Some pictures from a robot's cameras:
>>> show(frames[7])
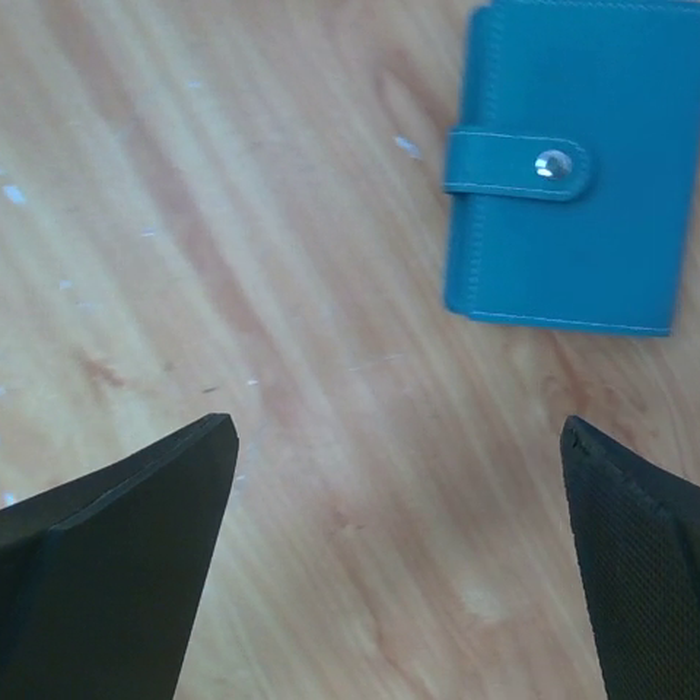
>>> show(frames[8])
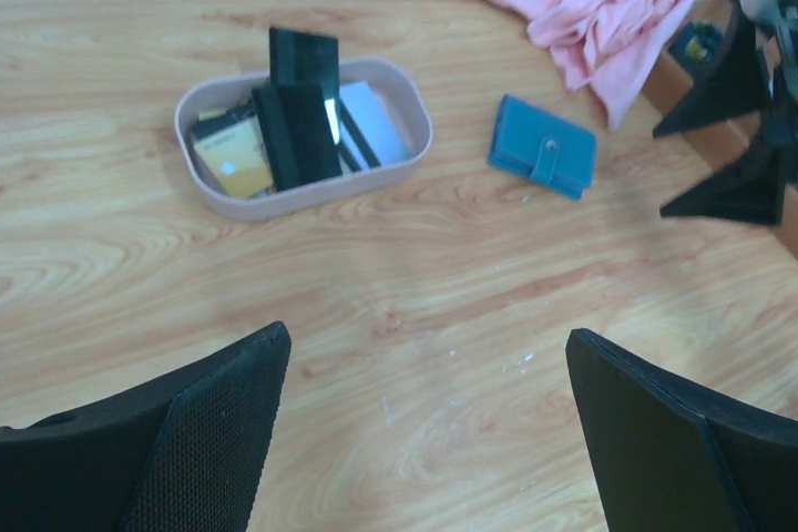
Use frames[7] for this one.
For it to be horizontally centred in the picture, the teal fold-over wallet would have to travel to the left.
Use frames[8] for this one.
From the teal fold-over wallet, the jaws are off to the left as seen in the photo.
